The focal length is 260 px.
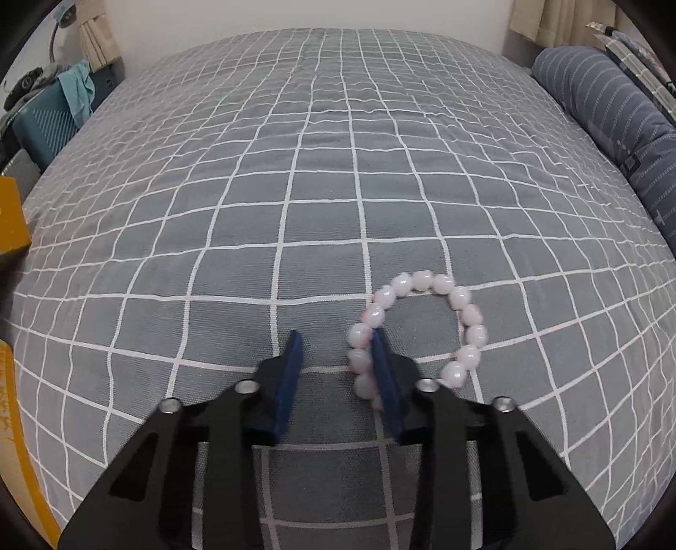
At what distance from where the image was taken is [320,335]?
118 millimetres

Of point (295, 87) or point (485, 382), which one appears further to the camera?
point (295, 87)

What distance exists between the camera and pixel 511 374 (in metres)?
0.10

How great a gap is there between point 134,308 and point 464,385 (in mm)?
185

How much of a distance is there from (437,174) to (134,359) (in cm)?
25.1

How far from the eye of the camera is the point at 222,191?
7.03 inches

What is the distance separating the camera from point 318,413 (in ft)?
0.32

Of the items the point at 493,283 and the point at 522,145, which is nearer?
the point at 493,283

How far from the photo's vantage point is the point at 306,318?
123mm

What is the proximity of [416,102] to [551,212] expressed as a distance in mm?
238

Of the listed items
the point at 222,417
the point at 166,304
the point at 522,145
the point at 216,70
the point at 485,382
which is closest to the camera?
the point at 222,417

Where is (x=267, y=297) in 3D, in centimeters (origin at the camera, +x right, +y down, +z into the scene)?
(-3.5, 1.0, 12.9)

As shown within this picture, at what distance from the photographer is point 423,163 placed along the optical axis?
20.4 centimetres

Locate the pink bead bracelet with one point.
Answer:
[422, 325]

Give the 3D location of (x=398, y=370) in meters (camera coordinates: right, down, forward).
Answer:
(0.022, 0.032, 0.085)

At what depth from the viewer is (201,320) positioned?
0.12 m

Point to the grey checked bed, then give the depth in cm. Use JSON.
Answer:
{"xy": [295, 169], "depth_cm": 19.2}

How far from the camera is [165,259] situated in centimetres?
14.3

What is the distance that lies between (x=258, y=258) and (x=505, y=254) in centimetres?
15.8
